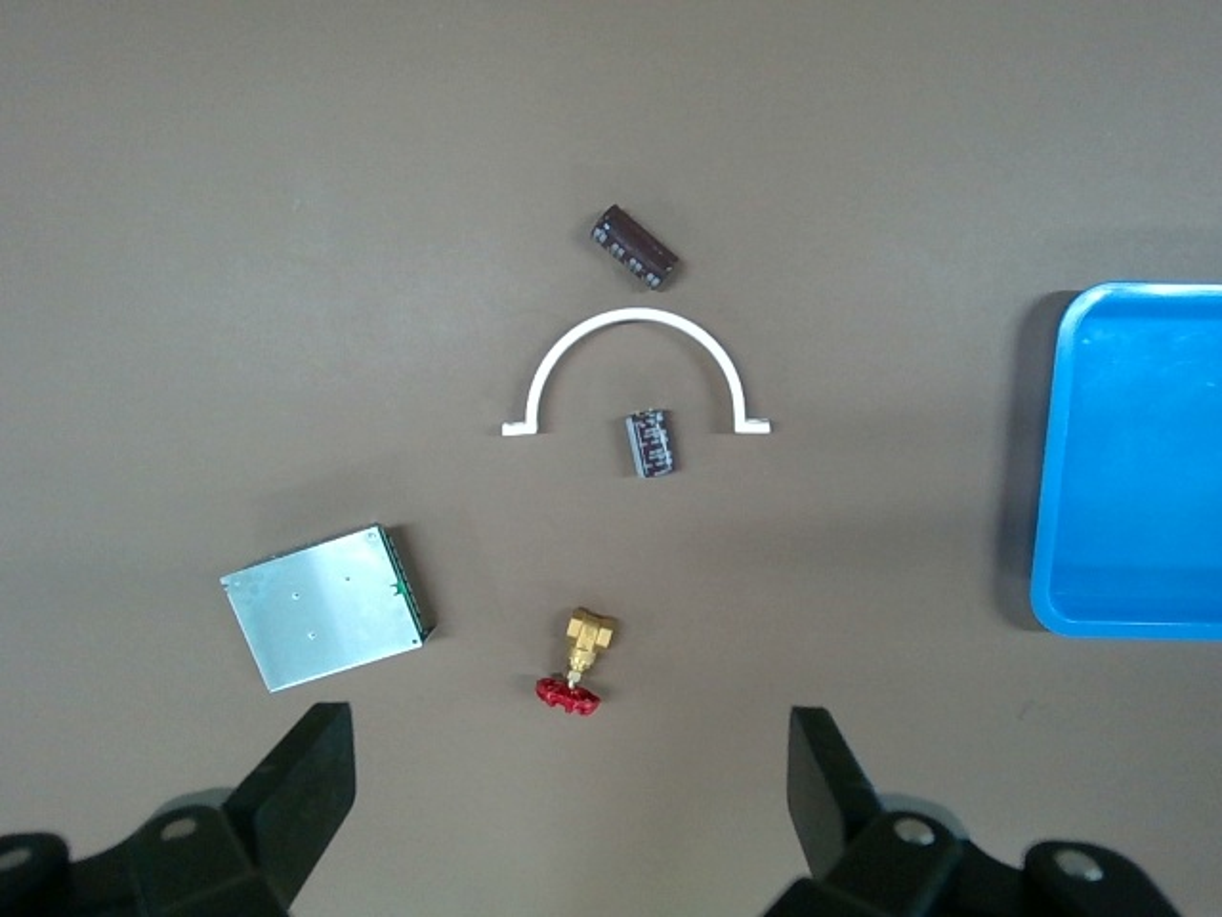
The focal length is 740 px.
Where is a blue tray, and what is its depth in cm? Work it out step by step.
Location: (1129, 480)
Edge pixels: (1124, 283), (1124, 639)
Apparent size = 639 - 283 = 356 px
Actual size ≈ 26.3 cm
Depth = focal length × actual size / apparent size = 740 × 26.3 / 356 = 54.7 cm
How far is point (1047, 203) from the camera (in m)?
0.540
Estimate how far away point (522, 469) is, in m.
0.578
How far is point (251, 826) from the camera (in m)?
0.113
